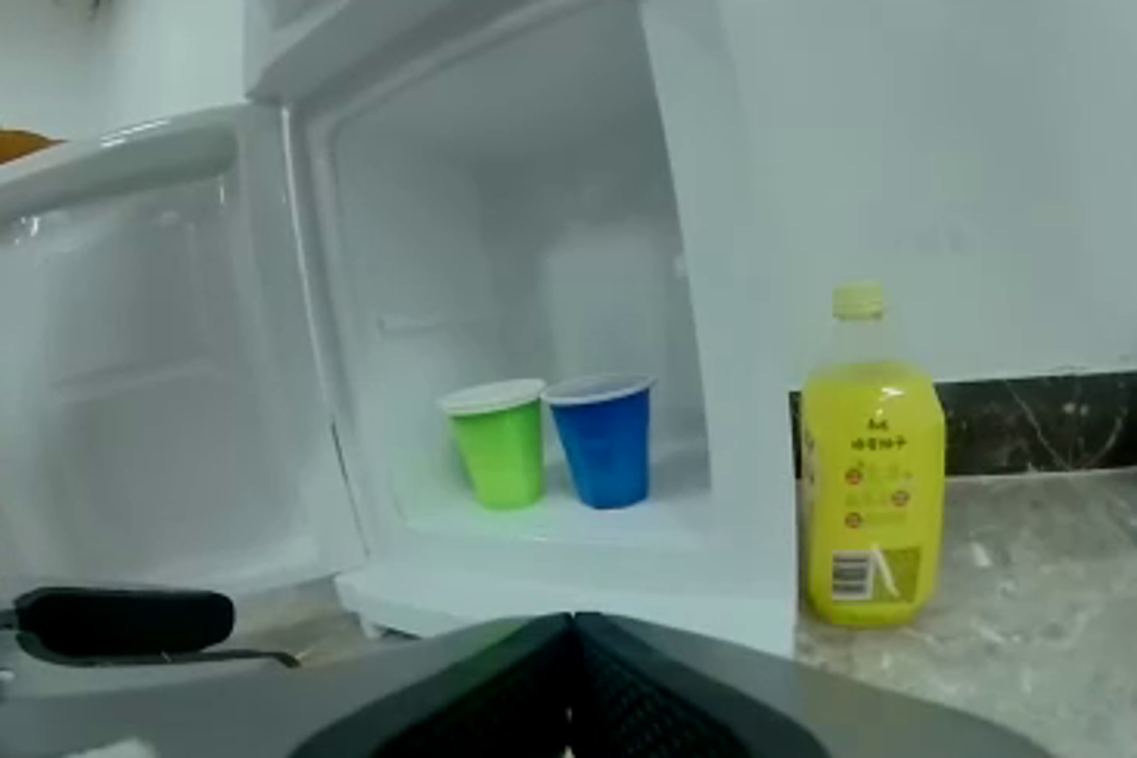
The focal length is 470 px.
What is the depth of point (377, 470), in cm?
30.1
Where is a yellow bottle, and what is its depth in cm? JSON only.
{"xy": [871, 498], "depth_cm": 20.9}
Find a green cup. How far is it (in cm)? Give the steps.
Location: (498, 445)
Edge pixels: (452, 445), (542, 445)
Apparent size = 542 − 452 = 90 px
True size ≈ 5.9 cm
Depth = focal length × true size / apparent size = 470 × 5.9 / 90 = 30.8 cm
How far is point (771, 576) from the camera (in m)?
0.204
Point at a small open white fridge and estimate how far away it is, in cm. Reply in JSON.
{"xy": [492, 10], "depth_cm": 20.5}
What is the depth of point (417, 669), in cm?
7.7
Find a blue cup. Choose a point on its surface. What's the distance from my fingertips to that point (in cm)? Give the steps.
Where the fingertips would meet: at (545, 613), depth ≈ 10.7 cm
Blue cup: at (604, 439), depth ≈ 27.0 cm
Forward = object depth − fingertip depth = 27.0 − 10.7 = 16.3 cm
Right of the fingertips ≈ 2.4 cm
Down from the fingertips ≈ -2.5 cm
Distance = √(forward² + right² + down²) = √(16.3² + 2.4² + (-2.5)²) = 16.7 cm
